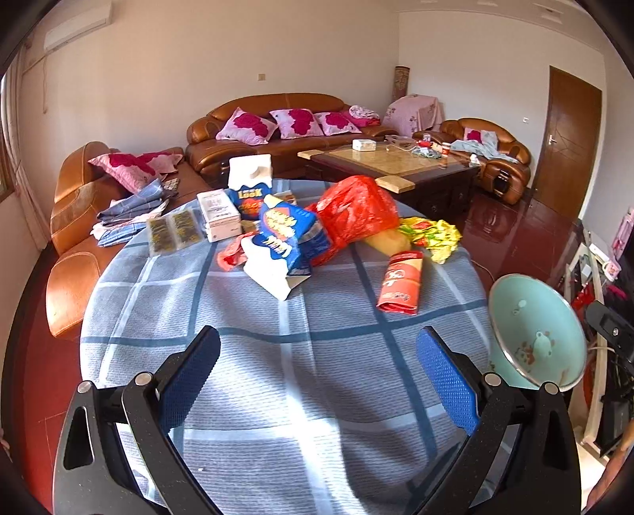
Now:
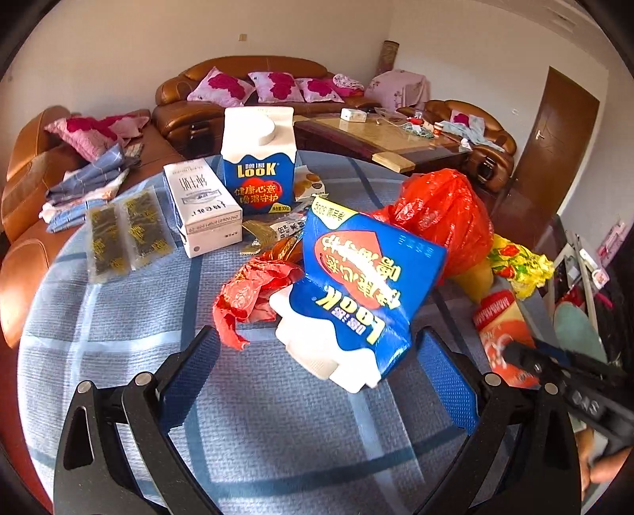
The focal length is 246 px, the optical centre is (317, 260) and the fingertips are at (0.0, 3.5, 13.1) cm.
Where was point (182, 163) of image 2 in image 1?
[209, 192]
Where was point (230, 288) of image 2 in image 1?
[227, 248]
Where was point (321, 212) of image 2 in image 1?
[267, 201]
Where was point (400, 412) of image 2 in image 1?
[306, 314]
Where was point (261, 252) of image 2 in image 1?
[246, 234]
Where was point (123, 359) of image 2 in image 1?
[166, 287]
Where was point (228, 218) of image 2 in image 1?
[232, 219]
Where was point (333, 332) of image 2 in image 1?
[269, 252]
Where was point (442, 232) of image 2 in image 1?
[346, 215]
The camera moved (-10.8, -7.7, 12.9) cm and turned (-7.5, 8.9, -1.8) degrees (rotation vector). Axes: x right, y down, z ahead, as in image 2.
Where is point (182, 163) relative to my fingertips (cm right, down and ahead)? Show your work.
In image 1: (209, 192)
Lens distortion: too large to triangulate
Depth ≈ 24.2 cm
Right of the camera ≈ -16.0 cm
Down from the camera ≈ -11.5 cm
Offset = (right, down, depth) − fingertips = (-16.0, -11.5, 24.2) − (0.0, 3.5, 13.1) = (-16.0, -15.0, 11.1) cm
Between the fingers? no
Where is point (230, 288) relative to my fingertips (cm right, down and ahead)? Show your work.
In image 1: (227, 248)
Lens distortion: small
Corrected for the turn = (227, 248) rotated by (7.5, -8.9, 1.8) degrees = (180, 209)
Parallax in y = 209 − 288 = -79 px
Pixels from centre = 209 − 260 = -51 px
Depth = (focal length × move down − pixels from centre × move ahead) / parallax = (246 × (-7.7) − (-51) × 12.9) / (-79) = (-1894.2 − (-657.9)) / (-79) = -1236.3 / (-79) = 15.6 cm
Right of the camera ≈ -5.8 cm
Down from the camera ≈ 1.9 cm
Offset = (right, down, depth) − fingertips = (-5.8, 1.9, 15.6) − (0.0, 3.5, 13.1) = (-5.8, -1.6, 2.5) cm
Between the fingers? no
